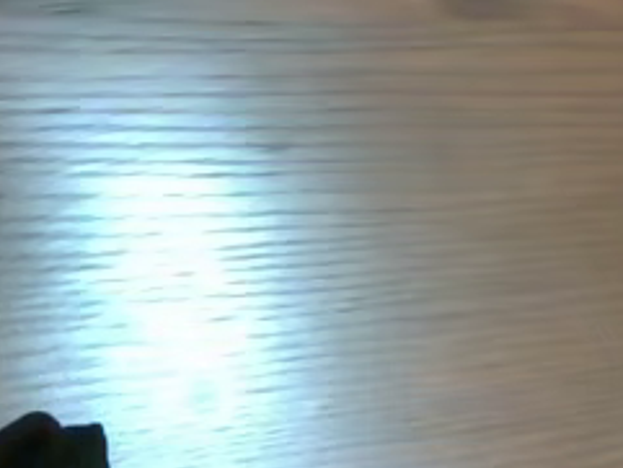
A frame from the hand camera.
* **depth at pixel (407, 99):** 178 millimeters
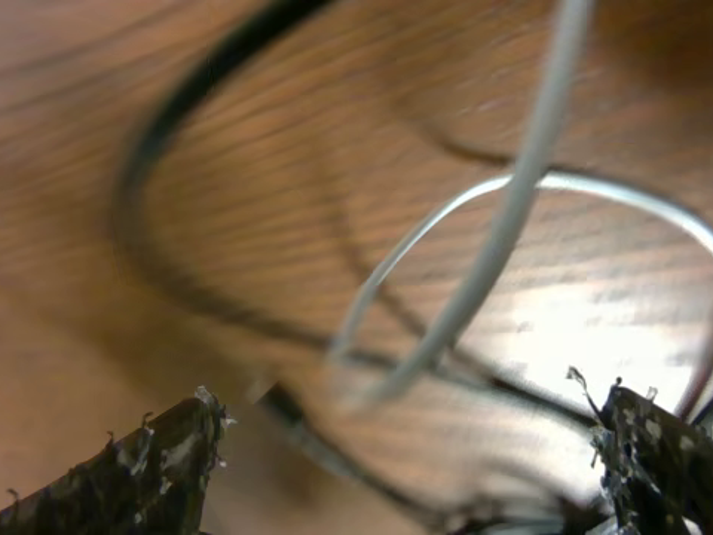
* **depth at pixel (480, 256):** 146 millimeters
